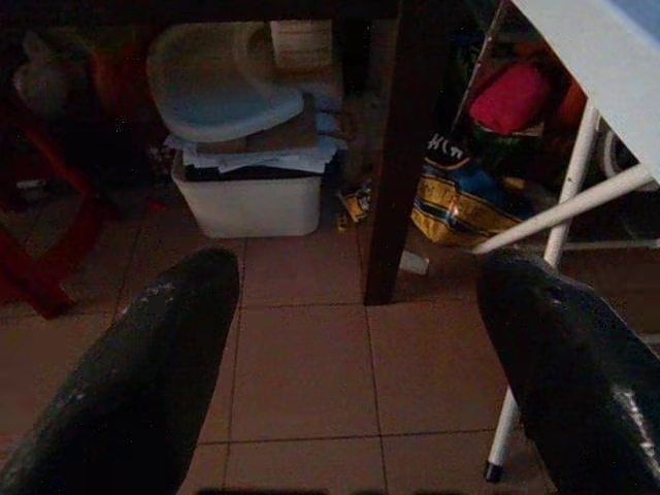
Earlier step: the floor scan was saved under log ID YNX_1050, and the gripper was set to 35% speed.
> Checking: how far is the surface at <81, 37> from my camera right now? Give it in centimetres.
Approximately 86.3 cm
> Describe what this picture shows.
Two dark gripper fingers reach over a tiled floor towards a cluttered area with a white bin full of papers, a dark wooden post, a colourful bag and white metal legs.
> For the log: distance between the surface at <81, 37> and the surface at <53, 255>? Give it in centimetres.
Approximately 45.4 cm
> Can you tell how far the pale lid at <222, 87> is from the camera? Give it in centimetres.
Approximately 86.8 cm
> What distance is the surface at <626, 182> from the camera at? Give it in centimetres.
Approximately 43.5 cm
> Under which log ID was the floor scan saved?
The floor scan was saved under log ID YNX_1050.
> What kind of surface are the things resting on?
They are on a brownish tiled floor.
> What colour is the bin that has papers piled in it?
White
